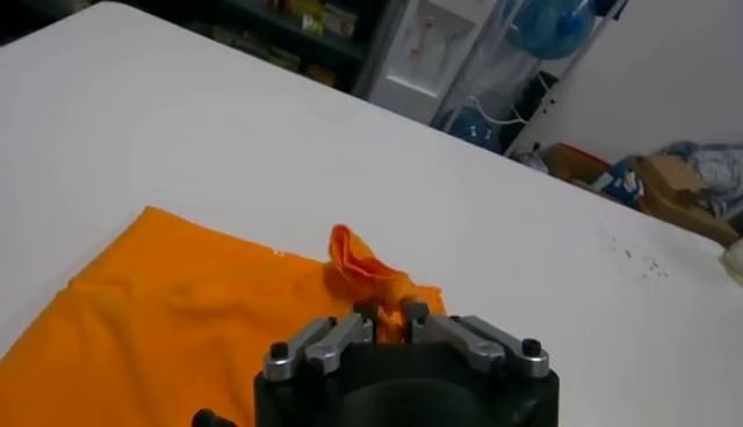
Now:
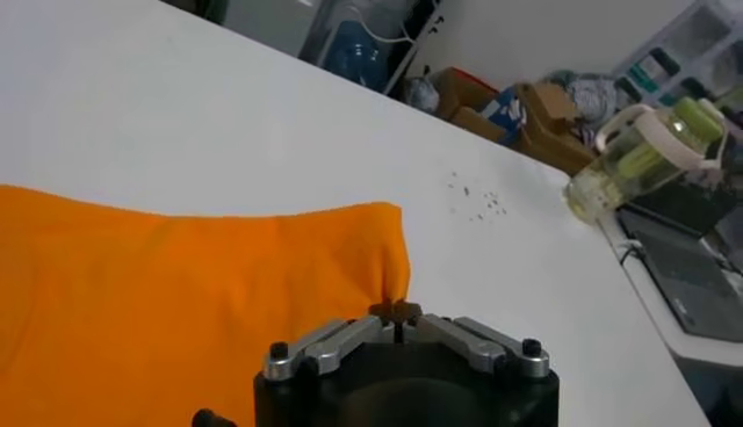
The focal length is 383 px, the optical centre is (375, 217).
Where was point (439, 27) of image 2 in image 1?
[549, 108]
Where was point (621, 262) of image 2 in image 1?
out of view
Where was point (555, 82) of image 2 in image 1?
[673, 154]
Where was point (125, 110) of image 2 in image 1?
[397, 188]
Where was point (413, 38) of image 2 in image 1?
[526, 119]
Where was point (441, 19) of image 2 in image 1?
[552, 101]
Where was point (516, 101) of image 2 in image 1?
[630, 173]
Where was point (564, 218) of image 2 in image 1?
[727, 286]
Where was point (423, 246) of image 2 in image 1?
[605, 297]
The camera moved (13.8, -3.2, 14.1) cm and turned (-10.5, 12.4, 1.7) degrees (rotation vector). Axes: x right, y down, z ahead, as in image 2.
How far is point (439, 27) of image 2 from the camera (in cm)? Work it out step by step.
Same point in image 1: (549, 108)
Lens distortion: small
With the camera's turn undone = (549, 108) rotated by (10.5, -12.4, -1.7) degrees = (461, 34)
Shift in x = 461 − 439 = 22 px
Pixels from centre = 461 − 375 = 86 px
Depth = (focal length × move right − pixels from centre × move ahead) ÷ shift = (383 × 13.8 − 86 × 14.1) ÷ 22 = (5285.4 − 1212.6) ÷ 22 = 4072.8 ÷ 22 = 185.1 cm
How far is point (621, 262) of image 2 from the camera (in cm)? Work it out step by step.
Same point in image 1: out of view, so can't triangulate
Depth by eye ≈ 65.5 cm
